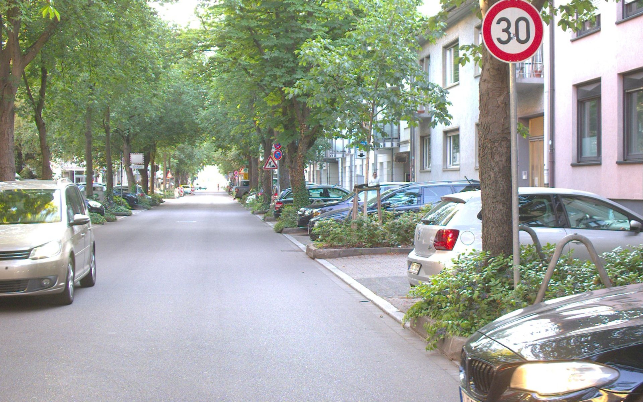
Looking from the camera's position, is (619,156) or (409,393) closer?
(409,393)

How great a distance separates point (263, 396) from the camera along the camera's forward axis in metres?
8.32

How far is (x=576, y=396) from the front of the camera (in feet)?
17.1

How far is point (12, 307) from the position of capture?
1464cm

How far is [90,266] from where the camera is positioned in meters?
15.6

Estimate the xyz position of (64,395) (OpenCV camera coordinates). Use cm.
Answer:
(-184, 142, 829)

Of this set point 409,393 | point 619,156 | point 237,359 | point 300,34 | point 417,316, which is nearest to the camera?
point 409,393

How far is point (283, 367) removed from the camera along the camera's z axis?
9712mm

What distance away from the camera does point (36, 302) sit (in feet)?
49.6

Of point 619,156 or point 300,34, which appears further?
point 300,34

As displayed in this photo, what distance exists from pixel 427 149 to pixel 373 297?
113 ft

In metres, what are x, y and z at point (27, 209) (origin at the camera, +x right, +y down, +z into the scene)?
(-4.04, 0.18, 15.88)

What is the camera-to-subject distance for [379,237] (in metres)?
24.2

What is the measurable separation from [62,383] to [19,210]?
29.4 feet

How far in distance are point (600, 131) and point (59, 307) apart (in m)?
18.3

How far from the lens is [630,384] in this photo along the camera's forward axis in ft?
16.6

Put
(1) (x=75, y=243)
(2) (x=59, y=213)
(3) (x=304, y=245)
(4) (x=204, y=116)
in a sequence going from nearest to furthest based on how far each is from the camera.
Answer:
1. (1) (x=75, y=243)
2. (2) (x=59, y=213)
3. (3) (x=304, y=245)
4. (4) (x=204, y=116)

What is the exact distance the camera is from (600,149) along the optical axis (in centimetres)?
2781

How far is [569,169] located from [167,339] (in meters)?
19.3

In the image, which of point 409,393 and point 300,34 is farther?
point 300,34

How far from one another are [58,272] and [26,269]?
1.34 ft

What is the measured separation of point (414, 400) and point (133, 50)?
32.7m

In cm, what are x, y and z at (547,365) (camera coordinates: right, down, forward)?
(106, 78, 534)
